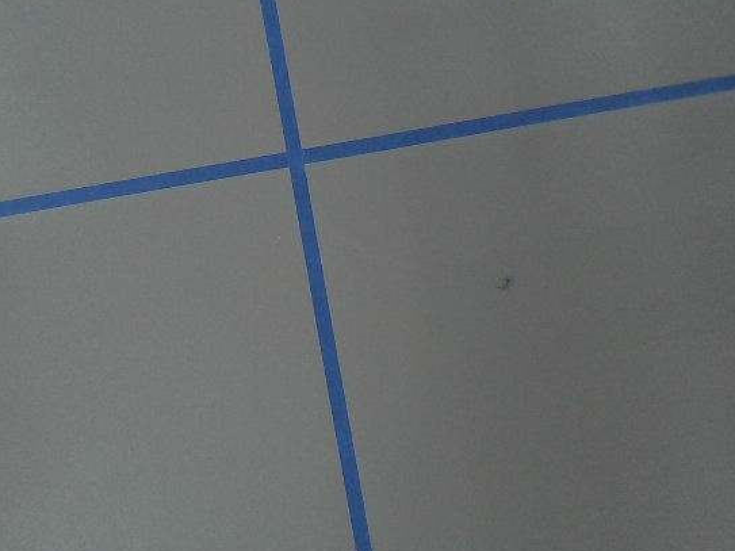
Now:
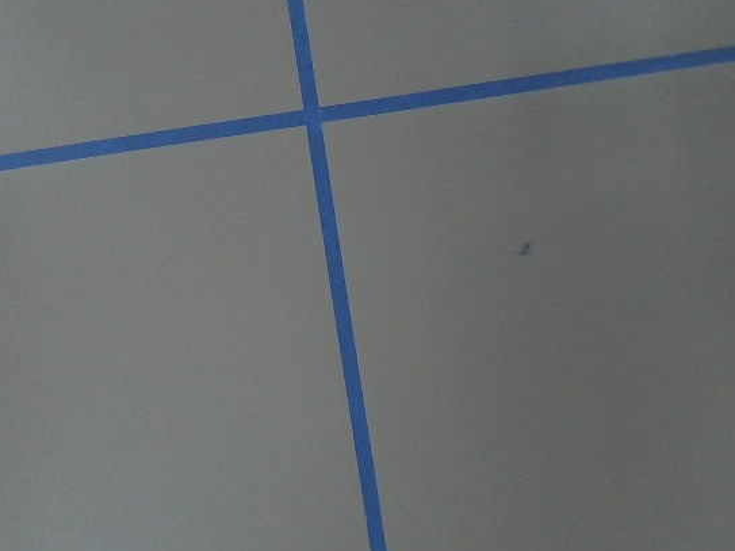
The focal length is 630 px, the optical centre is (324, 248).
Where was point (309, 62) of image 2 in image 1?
[291, 105]
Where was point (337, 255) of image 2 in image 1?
[323, 293]
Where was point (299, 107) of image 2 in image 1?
[282, 150]
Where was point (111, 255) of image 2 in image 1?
[101, 299]
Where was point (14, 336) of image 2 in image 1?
[8, 381]
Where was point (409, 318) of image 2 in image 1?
[395, 354]
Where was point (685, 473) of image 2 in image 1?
[671, 500]
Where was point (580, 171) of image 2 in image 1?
[559, 205]
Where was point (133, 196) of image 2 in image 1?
[121, 241]
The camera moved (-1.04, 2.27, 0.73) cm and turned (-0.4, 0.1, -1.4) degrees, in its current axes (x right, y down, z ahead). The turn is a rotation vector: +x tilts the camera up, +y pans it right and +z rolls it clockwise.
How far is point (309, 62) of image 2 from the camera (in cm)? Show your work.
Match in image 1: (291, 105)
Lens distortion: small
With the camera's turn undone = (291, 105) rotated by (0.4, -0.1, 1.4) degrees = (293, 100)
Parallax in y = 100 − 62 = 38 px
Pixels from centre = 100 − 248 = -148 px
Depth = (focal length × move down − pixels from centre × move ahead) ÷ parallax = (630 × 2.27 − (-148) × 0.73) ÷ 38 = (1430.1 − (-108.04)) ÷ 38 = 1538.14 ÷ 38 = 40.5 cm
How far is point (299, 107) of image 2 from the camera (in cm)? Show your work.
Match in image 1: (282, 150)
Lens distortion: small
With the camera's turn undone = (282, 150) rotated by (0.4, -0.1, 1.4) degrees = (283, 144)
Parallax in y = 144 − 107 = 37 px
Pixels from centre = 144 − 248 = -104 px
Depth = (focal length × move down − pixels from centre × move ahead) ÷ parallax = (630 × 2.27 − (-104) × 0.73) ÷ 37 = (1430.1 − (-75.92)) ÷ 37 = 1506.02 ÷ 37 = 40.7 cm
